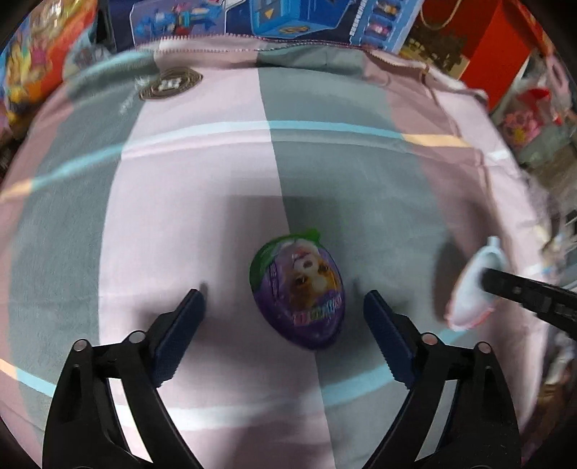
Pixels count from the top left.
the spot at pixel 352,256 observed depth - 14.2 cm
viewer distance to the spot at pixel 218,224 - 13.7 cm
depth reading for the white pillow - Not in view
